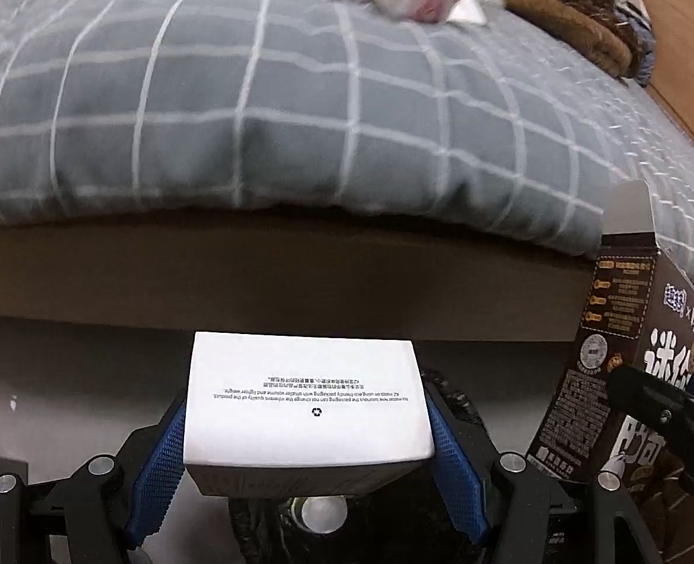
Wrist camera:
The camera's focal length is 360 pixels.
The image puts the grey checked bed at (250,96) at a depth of 14.1 centimetres.
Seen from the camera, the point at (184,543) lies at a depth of 40.9 centimetres.
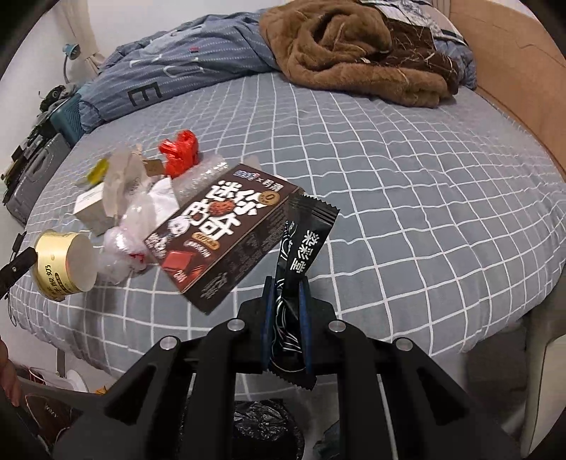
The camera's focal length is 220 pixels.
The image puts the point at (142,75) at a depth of 54.7 centimetres.
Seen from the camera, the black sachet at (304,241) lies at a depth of 11.5 centimetres.
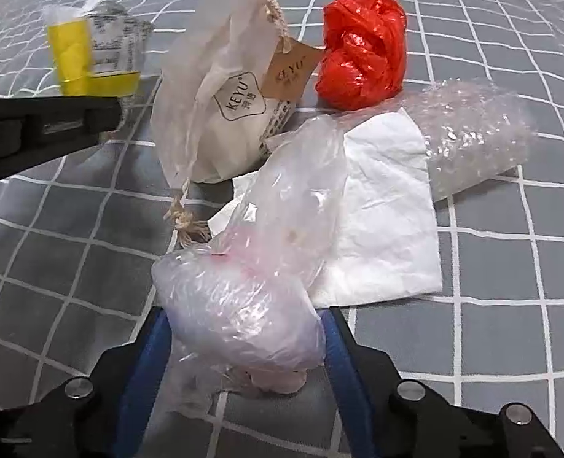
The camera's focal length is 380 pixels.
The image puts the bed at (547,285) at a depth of 15.7 centimetres.
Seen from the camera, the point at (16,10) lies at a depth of 46.2 centimetres.
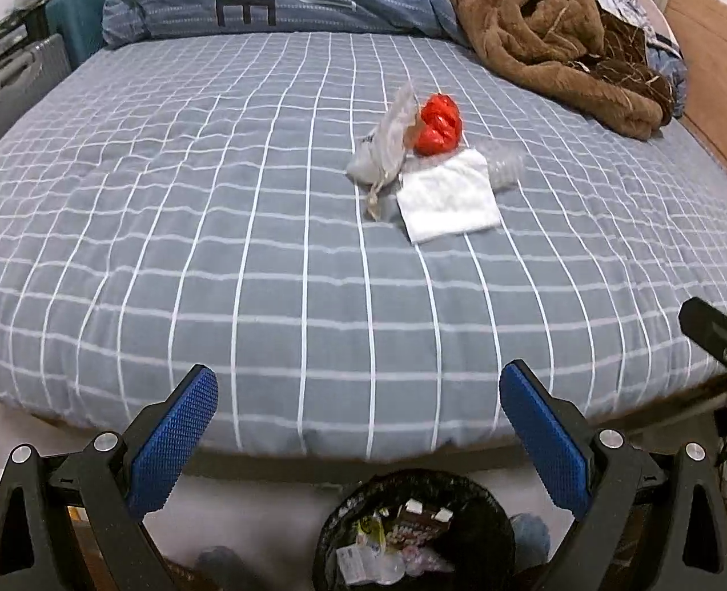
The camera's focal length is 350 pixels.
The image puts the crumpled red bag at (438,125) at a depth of 35.0 centimetres.
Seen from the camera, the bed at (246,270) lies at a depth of 26.4 centimetres.
